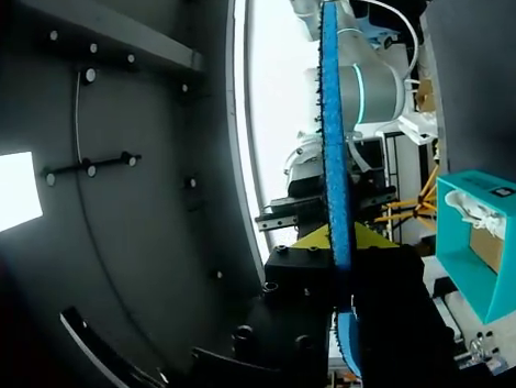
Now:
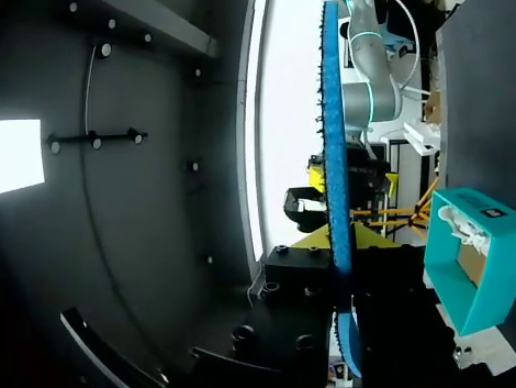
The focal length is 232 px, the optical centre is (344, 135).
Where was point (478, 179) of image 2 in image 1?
[481, 160]
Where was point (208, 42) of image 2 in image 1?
[191, 56]
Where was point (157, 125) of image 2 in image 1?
[150, 146]
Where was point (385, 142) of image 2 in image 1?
[381, 135]
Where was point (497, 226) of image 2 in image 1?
[510, 205]
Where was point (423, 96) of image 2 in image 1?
[413, 85]
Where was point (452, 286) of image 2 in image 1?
[469, 272]
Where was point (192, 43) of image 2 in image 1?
[176, 59]
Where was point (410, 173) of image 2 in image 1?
[408, 164]
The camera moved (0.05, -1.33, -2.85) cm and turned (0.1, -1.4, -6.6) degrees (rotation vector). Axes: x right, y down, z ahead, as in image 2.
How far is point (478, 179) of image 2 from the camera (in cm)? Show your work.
Same point in image 1: (481, 160)
Lens distortion: too large to triangulate
Depth ≈ 63.9 cm
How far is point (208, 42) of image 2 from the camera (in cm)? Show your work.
Same point in image 1: (191, 56)
Lens distortion: too large to triangulate
Depth ≈ 248.6 cm
